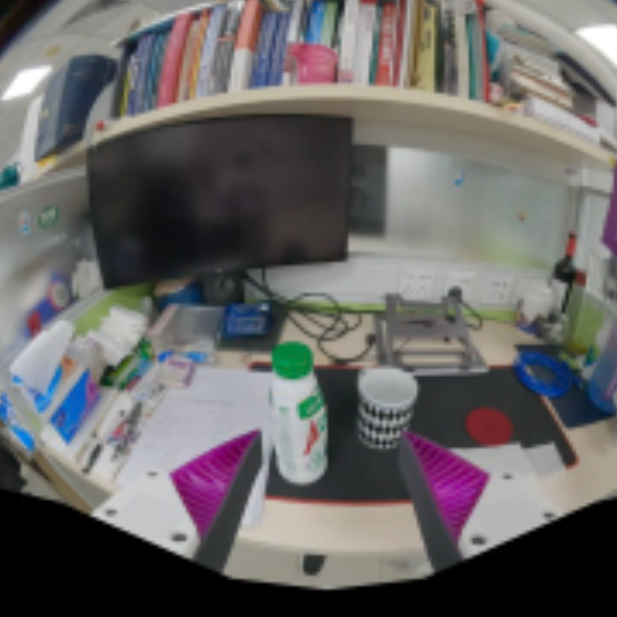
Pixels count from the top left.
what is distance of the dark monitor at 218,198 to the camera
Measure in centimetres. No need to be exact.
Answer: Roughly 56 centimetres
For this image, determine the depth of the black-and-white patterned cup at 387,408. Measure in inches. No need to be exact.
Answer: Roughly 14 inches
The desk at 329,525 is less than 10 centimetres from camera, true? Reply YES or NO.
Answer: NO
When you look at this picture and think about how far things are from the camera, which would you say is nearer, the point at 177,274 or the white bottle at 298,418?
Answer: The white bottle at 298,418
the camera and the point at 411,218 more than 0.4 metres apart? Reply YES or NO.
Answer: YES
